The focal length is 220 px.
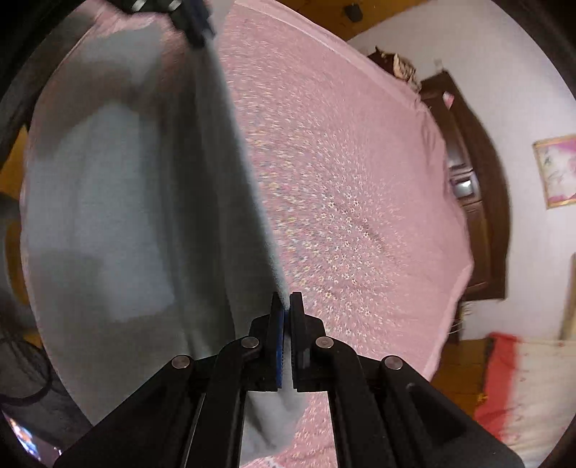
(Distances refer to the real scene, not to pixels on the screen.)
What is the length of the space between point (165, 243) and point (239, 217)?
0.111 m

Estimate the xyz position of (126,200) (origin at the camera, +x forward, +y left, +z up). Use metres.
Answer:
(0.179, 0.163, 0.041)

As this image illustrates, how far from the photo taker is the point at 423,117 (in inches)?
46.60

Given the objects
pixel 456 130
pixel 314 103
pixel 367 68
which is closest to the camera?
pixel 314 103

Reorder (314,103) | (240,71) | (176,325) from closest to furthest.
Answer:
(176,325) → (240,71) → (314,103)

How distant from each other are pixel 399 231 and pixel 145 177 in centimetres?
58.4

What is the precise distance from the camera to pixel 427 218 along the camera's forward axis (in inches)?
30.80

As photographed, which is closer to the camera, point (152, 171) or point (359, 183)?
point (152, 171)

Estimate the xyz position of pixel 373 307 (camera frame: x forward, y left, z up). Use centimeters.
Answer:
(41.4, -17.4, -13.7)

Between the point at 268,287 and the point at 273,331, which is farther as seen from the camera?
the point at 268,287

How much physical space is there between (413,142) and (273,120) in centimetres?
90.5

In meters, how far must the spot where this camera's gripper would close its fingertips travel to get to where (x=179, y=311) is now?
0.124

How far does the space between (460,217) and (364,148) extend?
1.381m

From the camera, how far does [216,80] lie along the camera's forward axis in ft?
0.524

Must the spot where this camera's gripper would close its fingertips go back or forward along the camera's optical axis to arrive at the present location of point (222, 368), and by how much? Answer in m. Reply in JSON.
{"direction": "back", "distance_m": 0.069}

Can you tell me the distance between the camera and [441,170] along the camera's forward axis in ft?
3.909

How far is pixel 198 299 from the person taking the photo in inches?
7.85

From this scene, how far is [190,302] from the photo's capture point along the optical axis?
195mm

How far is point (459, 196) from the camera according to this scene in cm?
144.9

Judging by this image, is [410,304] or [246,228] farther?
[410,304]

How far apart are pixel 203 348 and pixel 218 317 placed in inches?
1.46

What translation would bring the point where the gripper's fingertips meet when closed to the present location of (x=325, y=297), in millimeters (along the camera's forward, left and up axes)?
(207, -59, -53)

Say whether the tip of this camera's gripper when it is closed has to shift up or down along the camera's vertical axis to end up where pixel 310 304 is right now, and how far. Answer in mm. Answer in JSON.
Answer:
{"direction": "down", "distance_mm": 57}

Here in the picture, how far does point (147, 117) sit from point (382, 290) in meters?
0.519

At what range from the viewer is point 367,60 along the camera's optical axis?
0.817 metres

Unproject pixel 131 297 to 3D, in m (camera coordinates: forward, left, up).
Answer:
(0.161, 0.143, -0.053)

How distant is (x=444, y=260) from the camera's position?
0.917m
